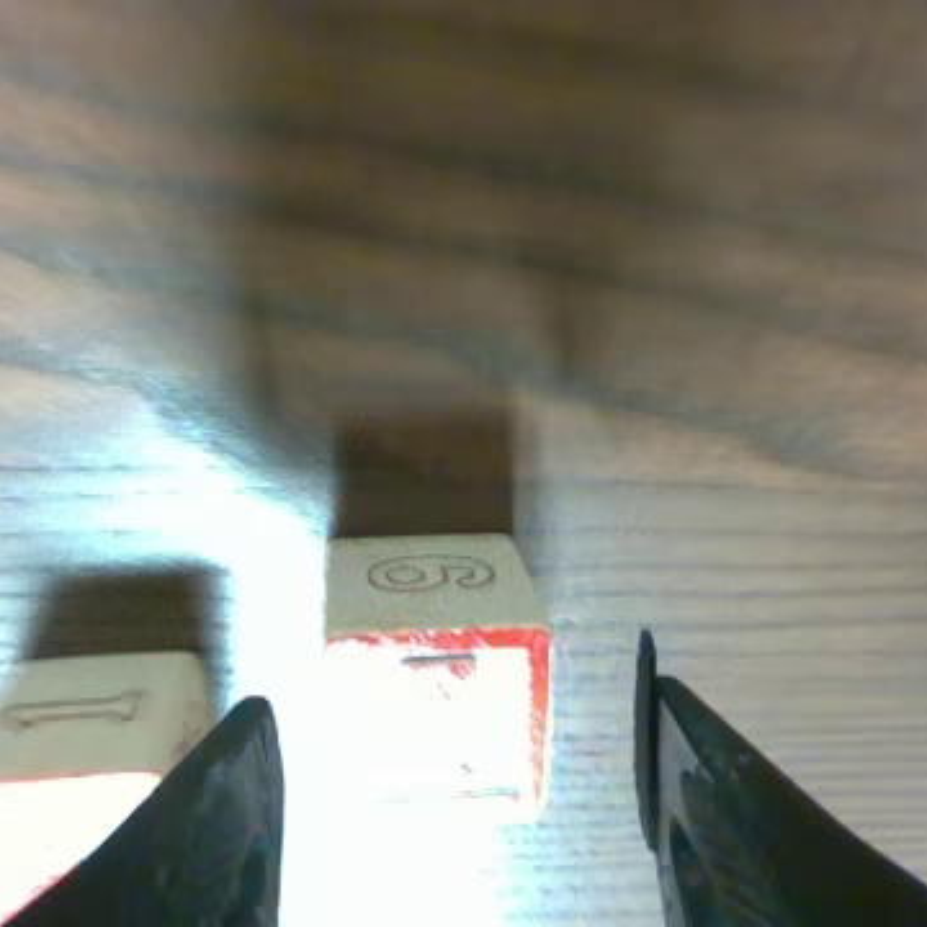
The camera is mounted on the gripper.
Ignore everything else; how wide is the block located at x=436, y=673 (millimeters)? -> Somewhere near 28 mm.
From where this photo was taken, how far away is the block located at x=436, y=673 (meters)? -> The block located at x=436, y=673 sits about 0.103 m away.
